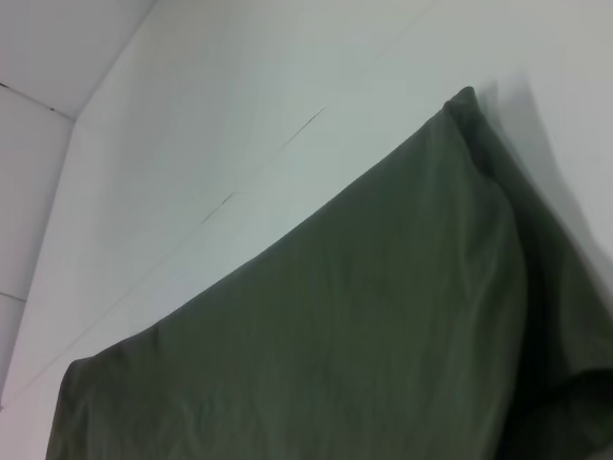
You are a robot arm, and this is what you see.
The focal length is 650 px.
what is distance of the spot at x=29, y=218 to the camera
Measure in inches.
44.9
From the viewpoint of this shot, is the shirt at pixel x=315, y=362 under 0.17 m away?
no
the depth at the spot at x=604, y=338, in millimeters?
228
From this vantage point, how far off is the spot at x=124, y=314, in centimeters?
64.5
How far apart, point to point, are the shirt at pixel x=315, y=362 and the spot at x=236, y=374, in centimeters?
8.1
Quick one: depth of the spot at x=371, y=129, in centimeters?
40.6
